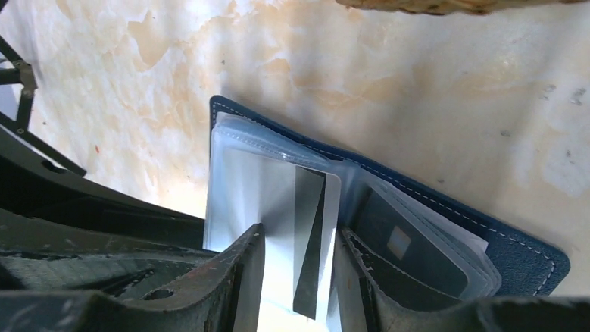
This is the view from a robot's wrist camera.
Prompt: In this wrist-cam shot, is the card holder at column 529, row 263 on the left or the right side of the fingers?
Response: Right, no doubt.

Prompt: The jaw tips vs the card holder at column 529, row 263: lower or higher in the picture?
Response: The jaw tips are higher in the picture.

